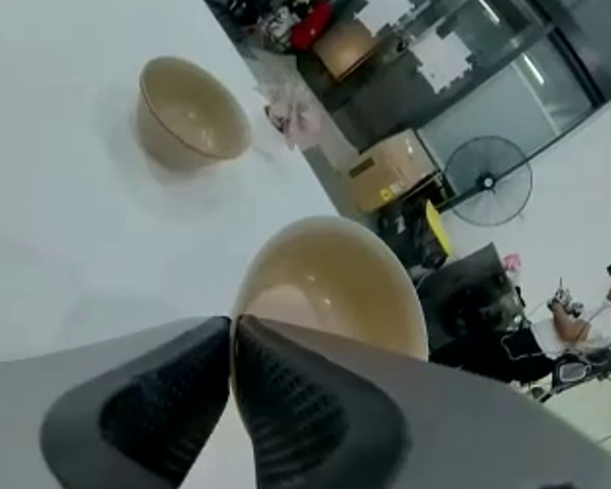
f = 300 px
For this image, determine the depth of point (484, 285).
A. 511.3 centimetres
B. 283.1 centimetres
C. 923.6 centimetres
B
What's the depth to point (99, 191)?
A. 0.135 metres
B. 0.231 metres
B
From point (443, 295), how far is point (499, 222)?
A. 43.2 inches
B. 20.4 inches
A
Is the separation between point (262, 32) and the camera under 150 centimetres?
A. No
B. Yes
A
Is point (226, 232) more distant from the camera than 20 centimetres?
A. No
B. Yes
B
